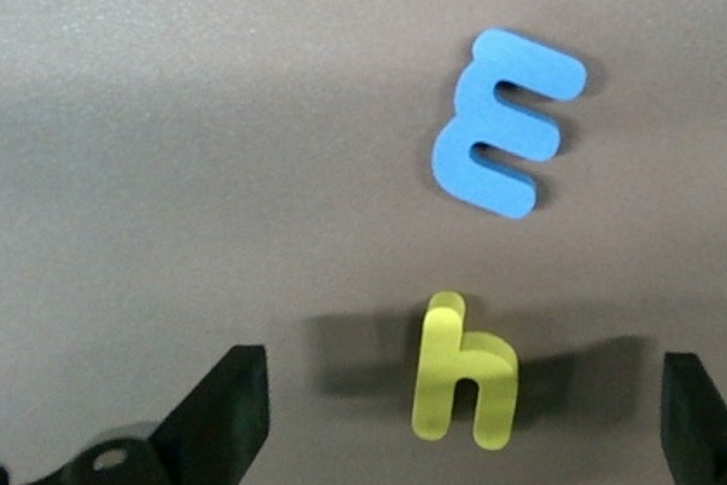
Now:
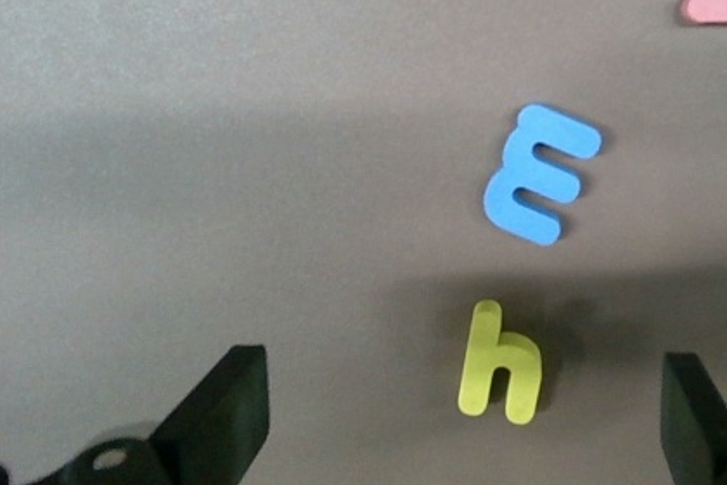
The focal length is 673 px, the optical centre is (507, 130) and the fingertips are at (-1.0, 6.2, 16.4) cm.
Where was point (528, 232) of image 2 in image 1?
[493, 202]
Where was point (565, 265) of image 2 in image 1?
[542, 245]
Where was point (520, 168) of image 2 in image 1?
[478, 116]
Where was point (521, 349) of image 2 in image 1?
[491, 353]
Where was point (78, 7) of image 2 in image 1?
out of view
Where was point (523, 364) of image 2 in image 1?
[493, 374]
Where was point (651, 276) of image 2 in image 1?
[655, 256]
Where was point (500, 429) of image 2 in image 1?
[468, 457]
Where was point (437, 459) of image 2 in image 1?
out of view
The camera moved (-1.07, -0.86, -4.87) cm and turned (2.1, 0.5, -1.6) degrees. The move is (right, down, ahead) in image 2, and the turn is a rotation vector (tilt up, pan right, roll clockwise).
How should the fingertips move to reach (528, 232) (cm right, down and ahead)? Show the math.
Same point in image 1: (493, 202)
Lens distortion: small
Without the rotation = (493, 202) rotated by (-2.1, -0.5, 1.6) degrees = (485, 227)
Disparity in x = 485 − 528 = -43 px
Pixels from centre = 485 − 507 = -22 px
Depth = (focal length × move right − pixels from centre × move ahead) / disparity = (673 × (-1.07) − (-22) × (-4.87)) / (-43) = (-720.11 − 107.14) / (-43) = -827.25 / (-43) = 19.2 cm
Right of the camera = (x − centre x) × depth / focal length = (528 − 507) × 19.2 / 673 = 0.6 cm
Down from the camera = (y − centre y) × depth / focal length = (232 − 130) × 19.2 / 673 = 2.9 cm
Offset = (right, down, depth) − fingertips = (0.6, 2.9, 19.2) − (-1.0, 6.2, 16.4) = (1.6, -3.3, 2.8) cm
Would the fingertips close on that exact spot? no
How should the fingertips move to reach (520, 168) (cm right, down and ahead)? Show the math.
Same point in image 1: (478, 116)
Lens distortion: small
Without the rotation = (478, 116) rotated by (-2.1, -0.5, 1.6) degrees = (472, 140)
Disparity in x = 472 − 520 = -48 px
Pixels from centre = 472 − 507 = -35 px
Depth = (focal length × move right − pixels from centre × move ahead) / disparity = (673 × (-1.07) − (-35) × (-4.87)) / (-48) = (-720.11 − 170.45) / (-48) = -890.56 / (-48) = 18.6 cm
Right of the camera = (x − centre x) × depth / focal length = (520 − 507) × 18.6 / 673 = 0.4 cm
Down from the camera = (y − centre y) × depth / focal length = (168 − 130) × 18.6 / 673 = 1.1 cm
Offset = (right, down, depth) − fingertips = (0.4, 1.1, 18.6) − (-1.0, 6.2, 16.4) = (1.4, -5.1, 2.2) cm
Would the fingertips close on that exact spot? no
